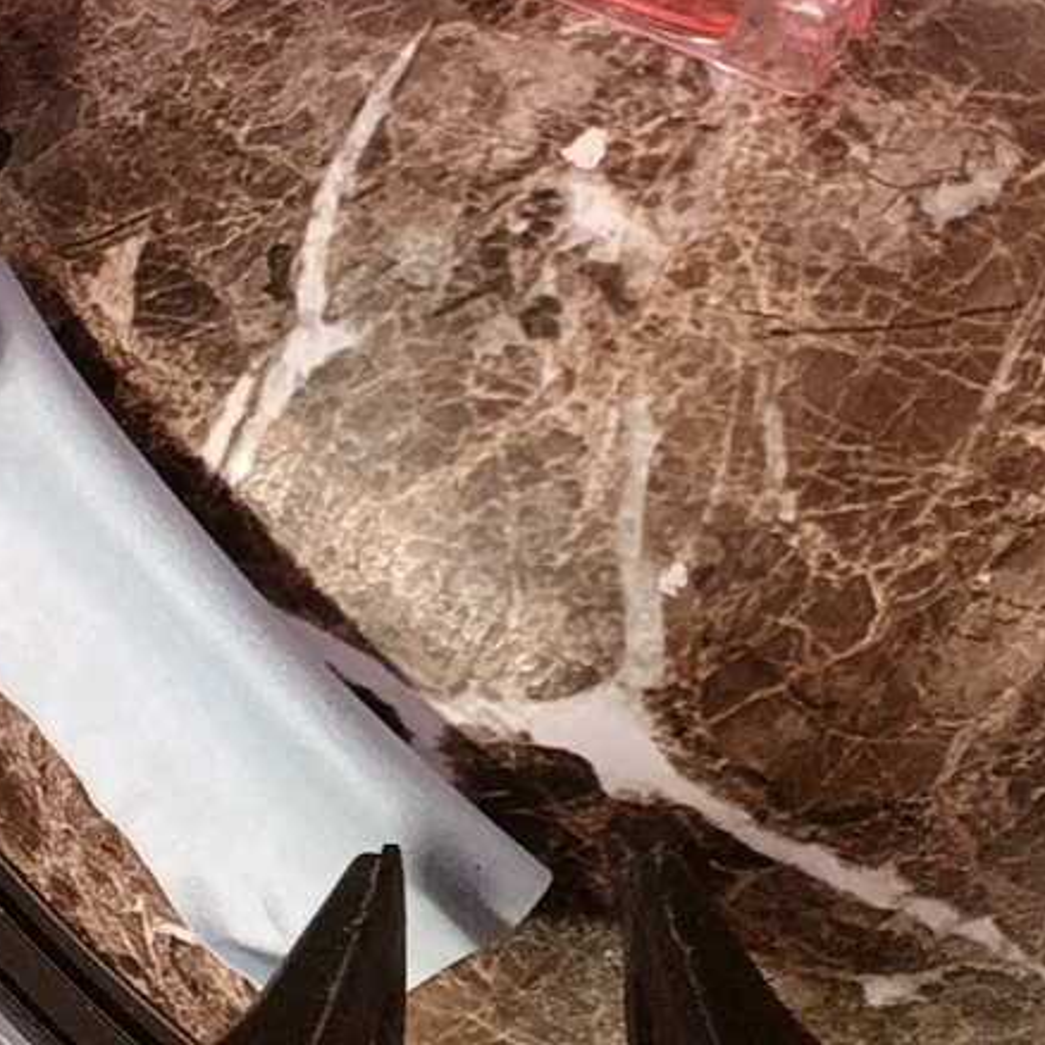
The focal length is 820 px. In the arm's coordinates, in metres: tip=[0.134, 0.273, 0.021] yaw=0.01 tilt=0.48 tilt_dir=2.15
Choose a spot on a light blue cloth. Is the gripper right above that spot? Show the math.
Light blue cloth: pixel (203, 721)
Spot straight below the gripper: (530, 862)
Error right in the image: about -0.053 m
Error up in the image: about 0.012 m
Image right, in the arm's axes = (cos(yaw), sin(yaw)) = (cos(0.01), sin(0.01)) = (1.000, 0.010)
Image up, in the arm's axes = (-sin(yaw), cos(yaw)) = (-0.010, 1.000)
Move = error right * image right + error up * image up = -0.053 * (1.000, 0.010) + 0.012 * (-0.010, 1.000) = (-0.053, 0.011) m
New position = tip + move = (0.134, 0.273) + (-0.053, 0.011) = (0.081, 0.284) m
Distance to move = sqrt((-0.053)^2 + 0.011^2) = 0.054 m
Lined up (within 0.02 m)? 0.054 >= 0.02, so no
